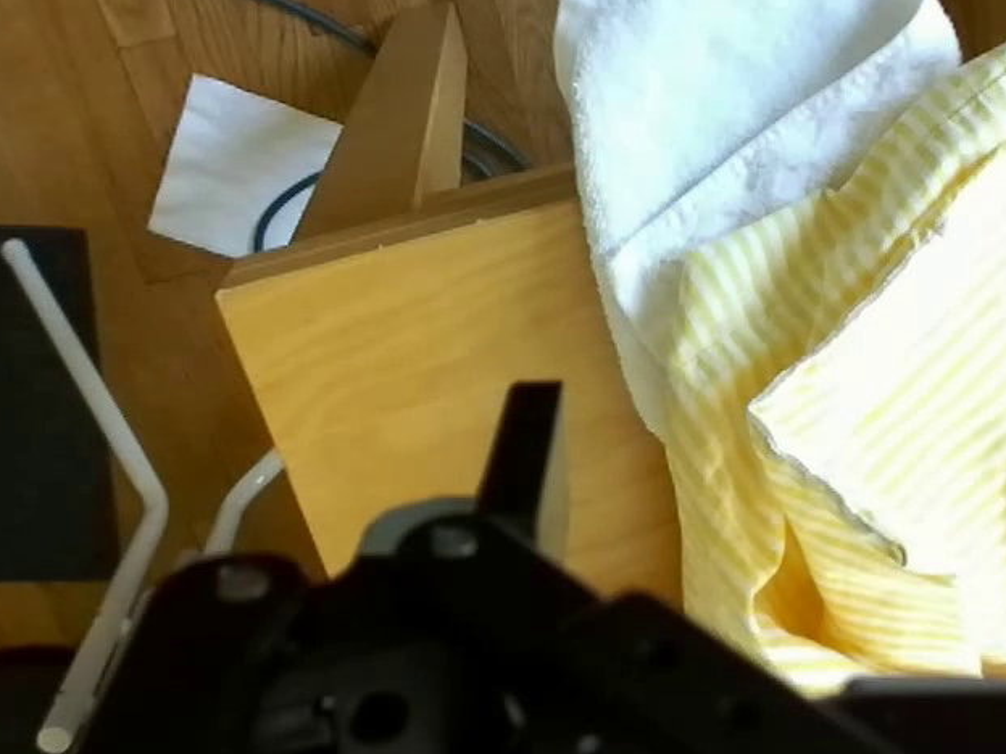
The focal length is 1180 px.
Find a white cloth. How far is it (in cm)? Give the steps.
Position in the image: (253, 142)
Edge pixels: (217, 252), (268, 99)
Size in pixels = √((268 - 217)² + (252 - 99)²) = 161 px
True size ≈ 16.0 cm
Distance from the camera = focal length × true size / size in pixels = 1180 × 16.0 / 161 = 117.3 cm
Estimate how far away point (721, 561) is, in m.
0.387
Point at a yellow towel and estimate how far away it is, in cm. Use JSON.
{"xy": [963, 327], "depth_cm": 41.4}
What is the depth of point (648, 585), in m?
0.477
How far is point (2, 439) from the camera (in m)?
1.180
